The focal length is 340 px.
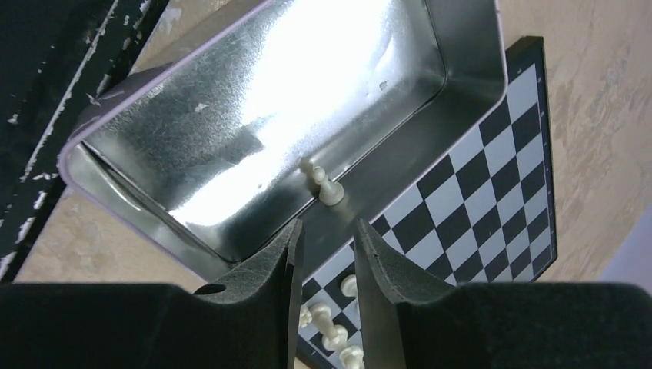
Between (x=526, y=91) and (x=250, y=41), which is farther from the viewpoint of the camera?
(x=526, y=91)

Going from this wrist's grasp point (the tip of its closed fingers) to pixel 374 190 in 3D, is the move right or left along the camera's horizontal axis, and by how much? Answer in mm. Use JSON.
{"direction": "right", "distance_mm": 26}

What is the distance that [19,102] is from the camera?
5.05 inches

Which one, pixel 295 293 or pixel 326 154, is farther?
pixel 326 154

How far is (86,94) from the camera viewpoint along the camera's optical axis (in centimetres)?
13.7

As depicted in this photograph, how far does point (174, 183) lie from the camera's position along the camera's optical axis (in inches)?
6.57

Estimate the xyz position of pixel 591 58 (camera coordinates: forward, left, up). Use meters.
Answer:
(0.309, -0.243, 0.123)

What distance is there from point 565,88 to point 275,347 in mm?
348

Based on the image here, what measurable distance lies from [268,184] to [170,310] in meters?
0.160

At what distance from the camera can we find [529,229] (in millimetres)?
336

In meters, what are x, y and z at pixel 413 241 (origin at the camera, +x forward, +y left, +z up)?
(0.253, -0.061, -0.039)

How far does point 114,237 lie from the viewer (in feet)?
0.547

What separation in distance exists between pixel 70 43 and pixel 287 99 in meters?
0.094

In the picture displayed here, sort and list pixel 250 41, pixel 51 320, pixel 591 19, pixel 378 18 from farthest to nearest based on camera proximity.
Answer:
pixel 591 19 → pixel 378 18 → pixel 250 41 → pixel 51 320

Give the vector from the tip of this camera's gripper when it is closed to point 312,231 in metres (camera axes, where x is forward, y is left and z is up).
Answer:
(0.042, 0.010, -0.008)

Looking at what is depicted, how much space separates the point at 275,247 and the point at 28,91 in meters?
0.117

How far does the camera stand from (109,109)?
4.24 inches

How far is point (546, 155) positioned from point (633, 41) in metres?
0.164

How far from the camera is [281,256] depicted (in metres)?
0.097

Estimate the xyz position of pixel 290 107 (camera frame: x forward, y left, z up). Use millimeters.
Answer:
(181, 23, 45)

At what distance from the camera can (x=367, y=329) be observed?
0.097m

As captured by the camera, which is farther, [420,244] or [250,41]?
[420,244]

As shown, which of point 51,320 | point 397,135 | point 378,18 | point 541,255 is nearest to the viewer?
point 51,320

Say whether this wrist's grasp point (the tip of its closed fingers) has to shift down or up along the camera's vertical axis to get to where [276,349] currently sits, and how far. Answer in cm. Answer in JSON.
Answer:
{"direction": "down", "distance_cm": 2.2}

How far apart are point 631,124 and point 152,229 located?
51.8cm

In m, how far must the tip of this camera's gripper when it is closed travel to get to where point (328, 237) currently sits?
0.034

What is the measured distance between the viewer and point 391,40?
19.6cm
